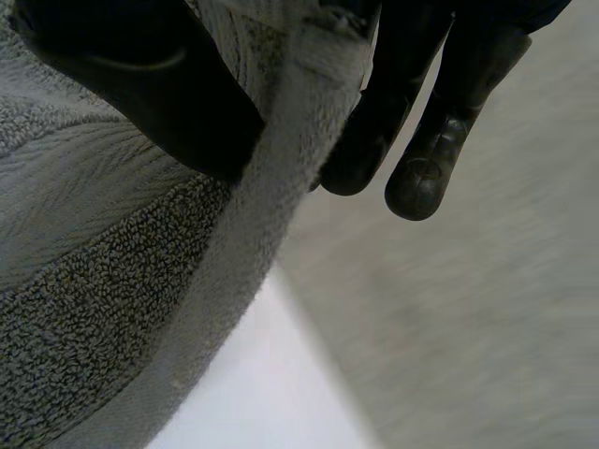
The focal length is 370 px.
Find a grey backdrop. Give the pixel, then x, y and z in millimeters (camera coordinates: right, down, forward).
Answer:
(468, 319), at (237, 135, 505)

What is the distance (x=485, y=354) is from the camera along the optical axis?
1.637 ft

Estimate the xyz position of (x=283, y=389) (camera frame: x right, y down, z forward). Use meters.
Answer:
(-0.018, 0.226, 0.494)

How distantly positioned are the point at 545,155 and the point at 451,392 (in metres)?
0.344

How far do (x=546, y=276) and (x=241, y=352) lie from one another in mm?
399

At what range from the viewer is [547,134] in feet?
1.488

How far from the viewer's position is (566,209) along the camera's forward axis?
45.0cm

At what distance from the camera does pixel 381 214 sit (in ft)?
1.790

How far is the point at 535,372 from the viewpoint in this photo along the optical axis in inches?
18.71

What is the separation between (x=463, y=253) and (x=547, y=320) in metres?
0.128

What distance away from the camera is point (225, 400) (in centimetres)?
40.7

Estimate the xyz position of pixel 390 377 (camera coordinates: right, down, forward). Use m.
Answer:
(0.143, 0.236, 0.555)

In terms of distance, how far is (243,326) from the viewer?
505 millimetres

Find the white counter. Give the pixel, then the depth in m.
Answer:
(272, 394), 0.474 m

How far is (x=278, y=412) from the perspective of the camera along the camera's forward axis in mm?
464

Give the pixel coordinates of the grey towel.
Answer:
[104, 310]

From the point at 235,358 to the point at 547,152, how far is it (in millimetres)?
466
